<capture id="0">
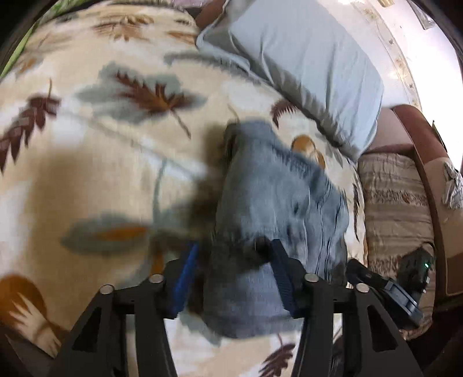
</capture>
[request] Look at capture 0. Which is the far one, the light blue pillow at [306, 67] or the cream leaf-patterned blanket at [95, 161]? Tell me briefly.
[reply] Probably the light blue pillow.
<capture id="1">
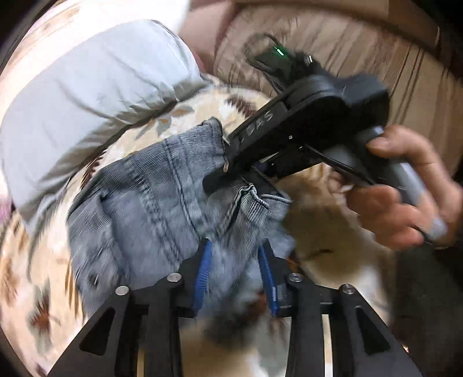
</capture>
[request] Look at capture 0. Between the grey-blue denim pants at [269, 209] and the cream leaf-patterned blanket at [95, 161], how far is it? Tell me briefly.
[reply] 17.5 cm or so.
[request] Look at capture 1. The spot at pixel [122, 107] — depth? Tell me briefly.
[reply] Roughly 25.3 cm from the viewpoint.
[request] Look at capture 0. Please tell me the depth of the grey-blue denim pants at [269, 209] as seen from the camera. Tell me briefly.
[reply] Roughly 16.3 cm.
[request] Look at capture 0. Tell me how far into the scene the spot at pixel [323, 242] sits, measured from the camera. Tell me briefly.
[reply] 22.0 cm.
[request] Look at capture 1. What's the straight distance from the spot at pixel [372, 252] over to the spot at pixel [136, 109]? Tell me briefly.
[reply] Just about 41.7 cm.
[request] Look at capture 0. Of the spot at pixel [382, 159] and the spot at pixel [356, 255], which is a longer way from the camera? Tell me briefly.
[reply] The farther one is the spot at pixel [382, 159].
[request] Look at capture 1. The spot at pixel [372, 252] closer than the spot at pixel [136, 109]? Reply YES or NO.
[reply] YES
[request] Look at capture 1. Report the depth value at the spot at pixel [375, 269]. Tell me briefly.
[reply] It's roughly 13.3 cm from the lens.
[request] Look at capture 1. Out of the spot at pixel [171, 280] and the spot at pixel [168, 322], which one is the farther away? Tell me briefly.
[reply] That's the spot at pixel [171, 280].
